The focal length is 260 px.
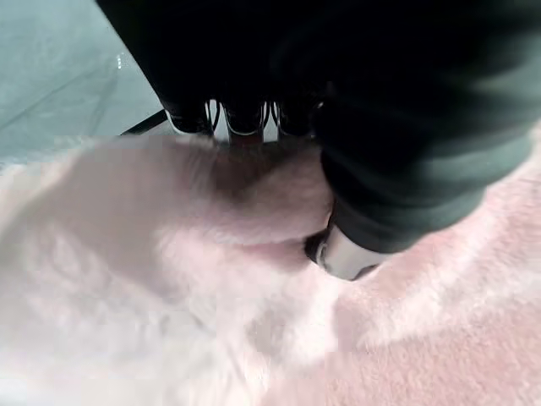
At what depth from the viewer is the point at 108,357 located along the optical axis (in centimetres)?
14.2

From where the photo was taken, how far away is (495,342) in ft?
0.438

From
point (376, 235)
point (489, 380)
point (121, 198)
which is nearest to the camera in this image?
point (376, 235)

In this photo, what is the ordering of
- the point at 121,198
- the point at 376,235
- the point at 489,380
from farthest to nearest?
1. the point at 121,198
2. the point at 489,380
3. the point at 376,235

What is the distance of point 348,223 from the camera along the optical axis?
3.37 inches

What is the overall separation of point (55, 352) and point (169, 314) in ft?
0.201

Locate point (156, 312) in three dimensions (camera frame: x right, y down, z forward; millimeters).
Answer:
(-67, 53, 147)

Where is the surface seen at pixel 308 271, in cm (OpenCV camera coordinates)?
(1.6, 2.7, 13.0)

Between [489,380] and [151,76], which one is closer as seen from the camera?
[151,76]

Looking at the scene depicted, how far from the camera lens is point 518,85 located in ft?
0.140

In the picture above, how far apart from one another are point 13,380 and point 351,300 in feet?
0.586

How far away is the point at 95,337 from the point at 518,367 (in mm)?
222

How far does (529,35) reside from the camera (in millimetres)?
38

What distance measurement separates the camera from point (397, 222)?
0.239ft

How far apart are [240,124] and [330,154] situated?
0.208 feet

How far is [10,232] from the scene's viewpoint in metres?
0.163

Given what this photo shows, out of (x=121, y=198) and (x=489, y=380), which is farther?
(x=121, y=198)

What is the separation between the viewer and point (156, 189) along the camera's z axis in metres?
0.156

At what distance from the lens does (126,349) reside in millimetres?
144

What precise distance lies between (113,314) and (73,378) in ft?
0.115

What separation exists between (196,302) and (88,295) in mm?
65

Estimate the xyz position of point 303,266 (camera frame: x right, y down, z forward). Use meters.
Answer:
(0.013, 0.025, 0.130)

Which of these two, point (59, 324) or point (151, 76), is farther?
point (59, 324)
